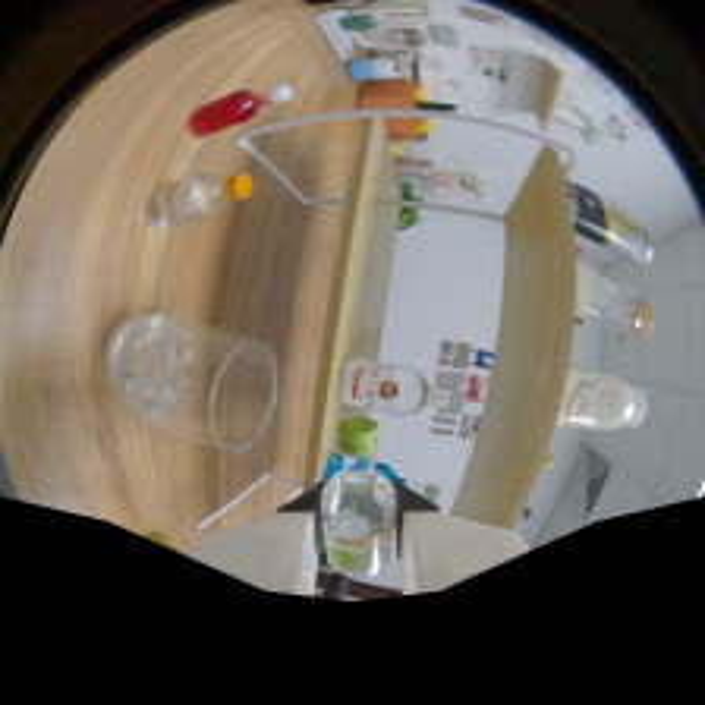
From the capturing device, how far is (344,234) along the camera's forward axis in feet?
0.606

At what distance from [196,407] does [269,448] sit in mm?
365

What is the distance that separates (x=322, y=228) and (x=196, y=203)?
0.384 m

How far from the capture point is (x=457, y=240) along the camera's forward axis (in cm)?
183.8

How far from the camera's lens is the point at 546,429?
15.4cm

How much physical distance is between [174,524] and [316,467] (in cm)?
21.0

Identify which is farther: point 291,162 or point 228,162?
point 291,162

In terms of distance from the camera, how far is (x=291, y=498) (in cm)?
56.4

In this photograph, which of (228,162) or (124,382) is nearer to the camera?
(124,382)

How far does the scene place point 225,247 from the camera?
26.2cm

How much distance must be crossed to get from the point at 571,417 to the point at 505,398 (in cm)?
10.0

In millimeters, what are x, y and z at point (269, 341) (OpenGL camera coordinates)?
(-124, 19, -395)

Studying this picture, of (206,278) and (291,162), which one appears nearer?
(206,278)

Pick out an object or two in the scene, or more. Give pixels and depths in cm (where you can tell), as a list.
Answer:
- vodka bottle (385,385): 19.9 cm
- small clear bottle (360,511)
- orange cap (240,187): 13.9 cm
- wooden table (143,253): 16.3 cm
- clear glass (193,379)

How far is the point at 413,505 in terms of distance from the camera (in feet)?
0.334

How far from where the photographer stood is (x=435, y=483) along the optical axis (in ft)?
6.511

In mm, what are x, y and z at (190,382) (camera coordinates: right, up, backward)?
(-76, -13, -113)

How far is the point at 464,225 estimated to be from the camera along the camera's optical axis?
181.5cm
